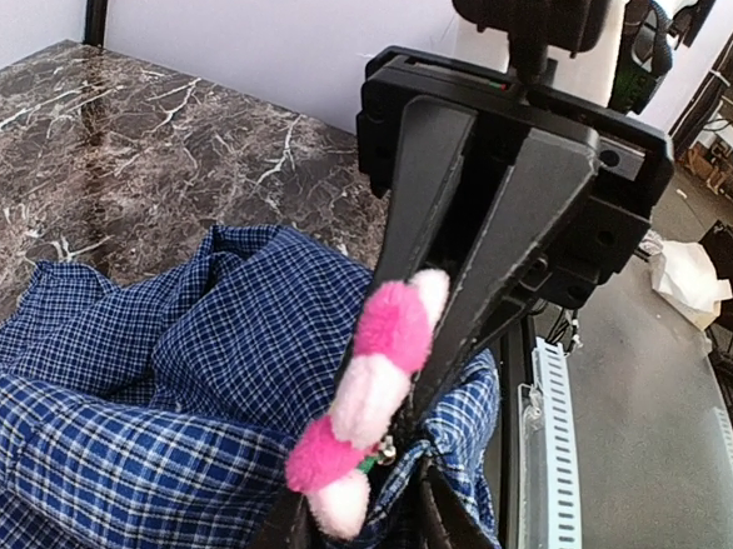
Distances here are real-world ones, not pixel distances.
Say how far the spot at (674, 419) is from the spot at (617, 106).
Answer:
About 17.6 in, straight-line.
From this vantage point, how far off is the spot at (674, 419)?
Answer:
That's 17.1 in.
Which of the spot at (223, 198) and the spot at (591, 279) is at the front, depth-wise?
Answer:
The spot at (591, 279), by the look of it.
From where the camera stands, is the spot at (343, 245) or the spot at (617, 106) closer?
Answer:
The spot at (617, 106) is closer.
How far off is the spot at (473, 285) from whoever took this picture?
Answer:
Roughly 3.7 in.
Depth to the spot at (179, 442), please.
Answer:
5.1 in.
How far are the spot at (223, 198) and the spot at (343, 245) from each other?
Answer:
5.2 in
